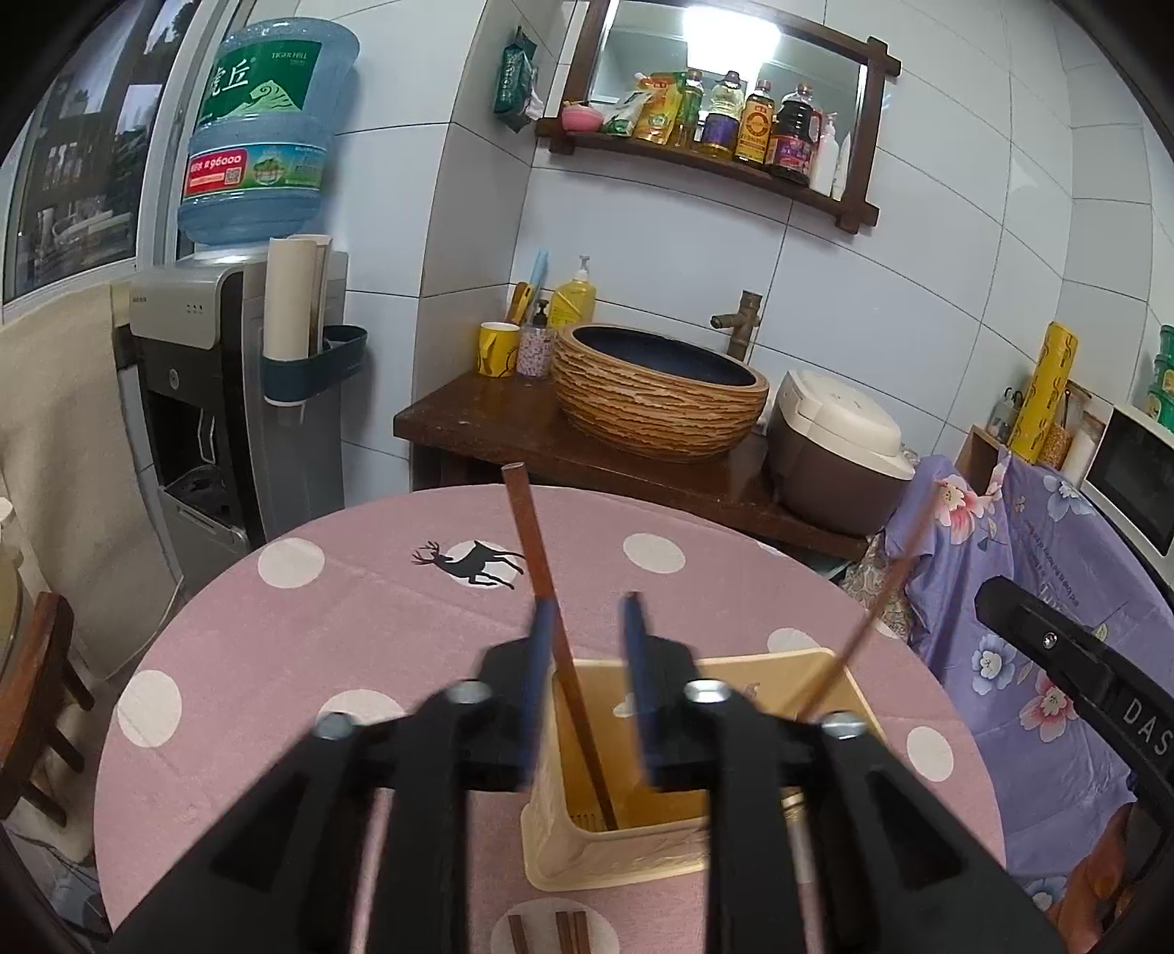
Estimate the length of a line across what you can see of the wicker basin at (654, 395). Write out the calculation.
Physical size ≈ 33.0 cm
Edge pixels: (552, 363), (751, 426)
Size in pixels = √((751 - 552)² + (426 - 363)²) = 209 px
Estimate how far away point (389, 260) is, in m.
0.608
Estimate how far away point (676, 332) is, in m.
0.966
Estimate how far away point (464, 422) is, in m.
0.687
